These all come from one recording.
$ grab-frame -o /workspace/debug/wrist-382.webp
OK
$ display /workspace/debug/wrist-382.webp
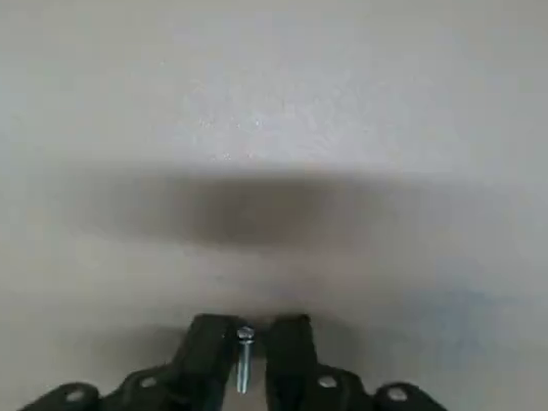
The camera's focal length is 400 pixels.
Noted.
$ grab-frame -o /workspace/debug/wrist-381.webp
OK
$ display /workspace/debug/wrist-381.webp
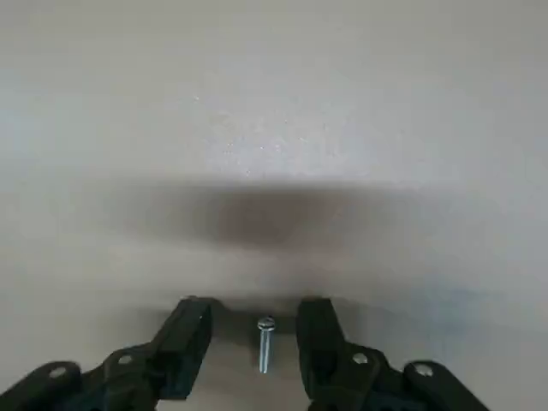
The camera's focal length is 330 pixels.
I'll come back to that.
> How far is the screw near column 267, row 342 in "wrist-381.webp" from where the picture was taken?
16.1 cm
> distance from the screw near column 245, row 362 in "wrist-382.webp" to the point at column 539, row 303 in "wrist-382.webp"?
12.2 cm
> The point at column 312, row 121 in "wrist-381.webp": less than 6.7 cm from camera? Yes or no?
no
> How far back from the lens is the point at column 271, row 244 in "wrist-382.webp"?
15.9 cm
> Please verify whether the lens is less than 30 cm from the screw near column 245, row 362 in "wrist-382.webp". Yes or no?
yes
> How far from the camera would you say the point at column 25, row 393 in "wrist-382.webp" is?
16.8 cm
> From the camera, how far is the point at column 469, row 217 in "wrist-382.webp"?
15.6 cm
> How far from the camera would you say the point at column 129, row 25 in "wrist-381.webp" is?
15.3 cm
